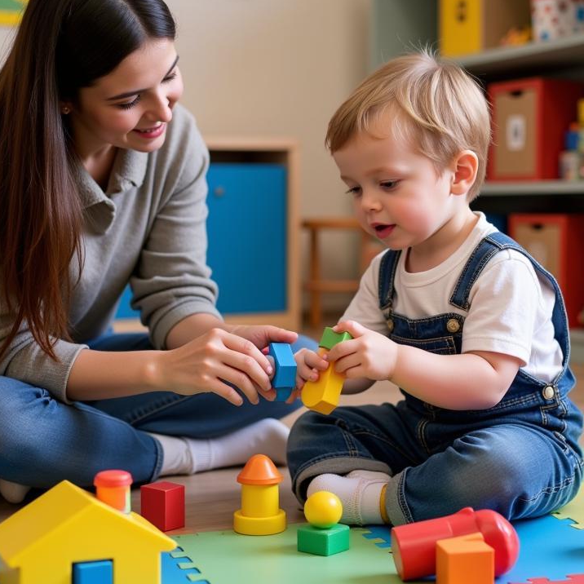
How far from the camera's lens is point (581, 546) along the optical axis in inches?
46.7

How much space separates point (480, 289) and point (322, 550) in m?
0.35

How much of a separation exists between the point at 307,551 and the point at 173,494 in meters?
0.19

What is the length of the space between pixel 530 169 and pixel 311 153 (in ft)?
3.11

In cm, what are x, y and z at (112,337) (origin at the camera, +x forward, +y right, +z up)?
(165, -28, -7)

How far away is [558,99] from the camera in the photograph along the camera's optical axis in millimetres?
2844

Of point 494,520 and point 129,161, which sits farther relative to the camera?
point 129,161

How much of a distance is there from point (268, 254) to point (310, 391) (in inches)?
76.5

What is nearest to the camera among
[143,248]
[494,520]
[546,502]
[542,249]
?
[494,520]

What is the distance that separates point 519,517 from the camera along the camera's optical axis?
126 cm

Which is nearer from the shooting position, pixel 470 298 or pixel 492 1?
pixel 470 298

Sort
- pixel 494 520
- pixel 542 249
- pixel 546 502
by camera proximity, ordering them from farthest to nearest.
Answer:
pixel 542 249
pixel 546 502
pixel 494 520

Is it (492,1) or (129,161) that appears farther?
(492,1)

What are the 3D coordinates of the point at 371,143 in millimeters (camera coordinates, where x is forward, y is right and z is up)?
(1255, 94, 174)

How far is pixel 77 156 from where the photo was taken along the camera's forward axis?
138cm

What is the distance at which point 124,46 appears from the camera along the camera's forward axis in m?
1.24

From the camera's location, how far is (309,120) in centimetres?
357

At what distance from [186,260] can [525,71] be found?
190 centimetres

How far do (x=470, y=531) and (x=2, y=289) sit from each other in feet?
2.06

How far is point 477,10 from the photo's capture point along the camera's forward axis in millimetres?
3062

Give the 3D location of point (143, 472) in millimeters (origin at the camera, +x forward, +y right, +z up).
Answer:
(1448, -200, -244)

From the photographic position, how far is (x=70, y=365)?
51.5 inches

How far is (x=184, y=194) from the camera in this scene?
158 centimetres
